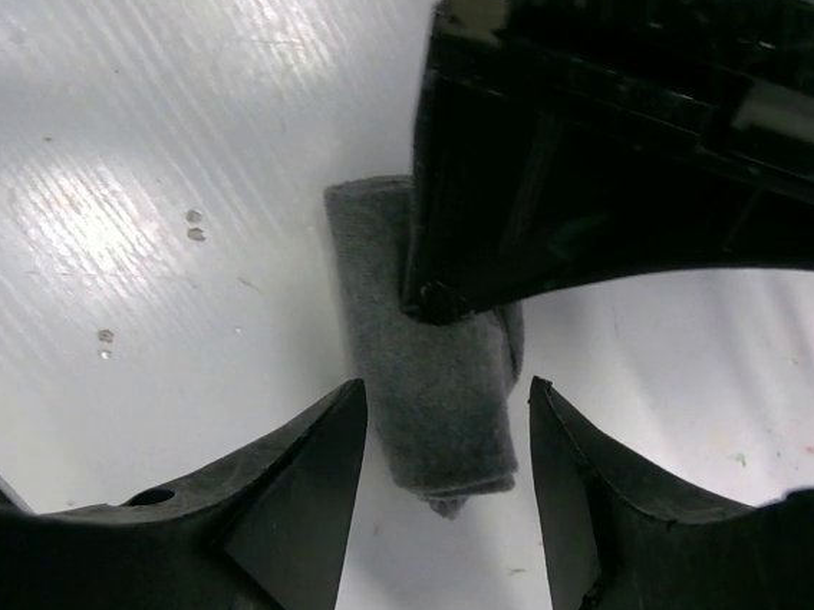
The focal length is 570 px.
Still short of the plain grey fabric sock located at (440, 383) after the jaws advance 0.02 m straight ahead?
nope
